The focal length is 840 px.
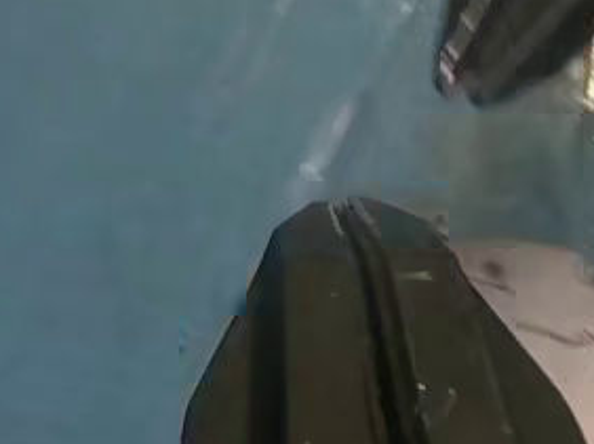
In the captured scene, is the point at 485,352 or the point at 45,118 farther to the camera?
the point at 45,118

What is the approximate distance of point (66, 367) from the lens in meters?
0.201

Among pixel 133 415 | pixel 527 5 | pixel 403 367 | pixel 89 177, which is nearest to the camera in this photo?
pixel 403 367

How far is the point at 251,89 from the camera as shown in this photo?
0.247 m

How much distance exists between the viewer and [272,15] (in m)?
0.265

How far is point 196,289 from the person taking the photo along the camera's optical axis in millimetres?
210

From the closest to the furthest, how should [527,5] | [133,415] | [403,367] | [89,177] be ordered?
[403,367] → [527,5] → [133,415] → [89,177]

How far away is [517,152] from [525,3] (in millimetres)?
109

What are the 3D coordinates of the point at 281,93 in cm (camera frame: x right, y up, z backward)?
(-0.5, 3.8, -24.5)

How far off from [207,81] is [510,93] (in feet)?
0.478

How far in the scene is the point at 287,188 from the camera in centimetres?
22.4

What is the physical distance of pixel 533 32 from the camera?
11.5 cm

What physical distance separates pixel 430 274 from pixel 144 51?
20.5 centimetres

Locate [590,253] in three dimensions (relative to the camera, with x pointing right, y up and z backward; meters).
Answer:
(0.069, -0.007, -0.199)

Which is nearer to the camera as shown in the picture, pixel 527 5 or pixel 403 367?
pixel 403 367

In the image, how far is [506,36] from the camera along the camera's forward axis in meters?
0.115

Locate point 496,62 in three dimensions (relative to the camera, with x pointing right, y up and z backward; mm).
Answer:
(28, 22, -116)

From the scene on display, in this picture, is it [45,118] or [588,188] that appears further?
[45,118]

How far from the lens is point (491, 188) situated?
21.4 centimetres

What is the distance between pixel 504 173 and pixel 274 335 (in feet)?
0.509

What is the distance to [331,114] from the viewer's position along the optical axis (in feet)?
0.780

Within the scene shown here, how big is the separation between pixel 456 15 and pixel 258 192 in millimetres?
112
